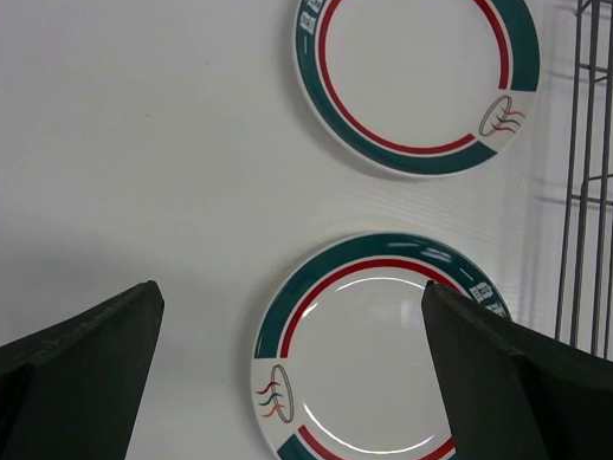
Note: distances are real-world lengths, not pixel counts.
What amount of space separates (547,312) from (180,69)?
34.1 cm

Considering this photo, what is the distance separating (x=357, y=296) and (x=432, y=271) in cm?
5.9

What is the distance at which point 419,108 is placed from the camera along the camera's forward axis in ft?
1.200

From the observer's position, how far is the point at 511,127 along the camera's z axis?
368mm

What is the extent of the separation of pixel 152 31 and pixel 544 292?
364 mm

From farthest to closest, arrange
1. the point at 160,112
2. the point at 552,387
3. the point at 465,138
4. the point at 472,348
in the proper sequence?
1. the point at 465,138
2. the point at 160,112
3. the point at 472,348
4. the point at 552,387

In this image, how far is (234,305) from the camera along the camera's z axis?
33.3 cm

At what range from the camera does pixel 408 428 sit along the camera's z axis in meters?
0.339

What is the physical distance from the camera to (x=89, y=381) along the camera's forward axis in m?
0.100

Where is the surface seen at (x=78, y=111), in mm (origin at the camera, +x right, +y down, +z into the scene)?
(-163, -85, 332)

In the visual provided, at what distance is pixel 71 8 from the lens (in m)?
0.338

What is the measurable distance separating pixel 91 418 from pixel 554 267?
365mm

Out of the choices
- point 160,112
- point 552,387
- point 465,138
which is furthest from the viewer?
point 465,138

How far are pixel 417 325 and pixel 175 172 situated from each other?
8.33 inches

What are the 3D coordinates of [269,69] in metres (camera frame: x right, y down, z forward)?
(-0.028, -0.122, 0.354)

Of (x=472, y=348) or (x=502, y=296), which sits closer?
(x=472, y=348)

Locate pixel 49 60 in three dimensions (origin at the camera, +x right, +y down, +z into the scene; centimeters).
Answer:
(-18.4, -12.1, 33.2)

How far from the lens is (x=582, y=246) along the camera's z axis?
36.7cm

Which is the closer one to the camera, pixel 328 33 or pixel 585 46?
pixel 328 33

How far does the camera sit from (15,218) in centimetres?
31.9

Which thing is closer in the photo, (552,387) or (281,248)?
(552,387)

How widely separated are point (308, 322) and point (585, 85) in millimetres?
306

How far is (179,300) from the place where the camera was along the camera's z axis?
32.8 centimetres
